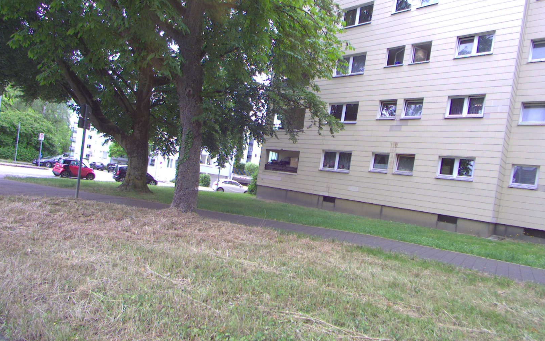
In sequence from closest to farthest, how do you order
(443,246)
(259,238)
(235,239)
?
(235,239) → (259,238) → (443,246)

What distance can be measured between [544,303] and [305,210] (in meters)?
12.7

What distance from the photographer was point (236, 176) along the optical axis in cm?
4874

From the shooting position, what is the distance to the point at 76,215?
694cm

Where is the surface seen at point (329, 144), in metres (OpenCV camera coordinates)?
(3.26, -1.44, 19.31)

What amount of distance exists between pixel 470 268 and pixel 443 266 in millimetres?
641

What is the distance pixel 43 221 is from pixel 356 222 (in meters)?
11.4

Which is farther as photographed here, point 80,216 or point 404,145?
point 404,145

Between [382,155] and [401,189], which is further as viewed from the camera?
[382,155]

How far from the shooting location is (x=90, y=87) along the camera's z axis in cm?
1531

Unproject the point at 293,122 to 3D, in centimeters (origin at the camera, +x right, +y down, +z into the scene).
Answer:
(90, -194, 1423)

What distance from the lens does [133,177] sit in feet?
49.8

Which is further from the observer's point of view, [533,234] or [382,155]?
[382,155]

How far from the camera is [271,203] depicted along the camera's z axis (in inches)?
743

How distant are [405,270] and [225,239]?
317cm

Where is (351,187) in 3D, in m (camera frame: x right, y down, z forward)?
(4.27, 0.91, 18.09)

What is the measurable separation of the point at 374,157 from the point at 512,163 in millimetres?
5836

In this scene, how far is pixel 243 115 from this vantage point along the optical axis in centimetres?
1347

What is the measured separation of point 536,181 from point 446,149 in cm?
370

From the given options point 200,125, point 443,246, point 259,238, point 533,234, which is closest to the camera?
point 259,238

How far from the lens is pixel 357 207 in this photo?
58.2ft

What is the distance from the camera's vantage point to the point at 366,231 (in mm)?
10814

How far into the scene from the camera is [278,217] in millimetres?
11902
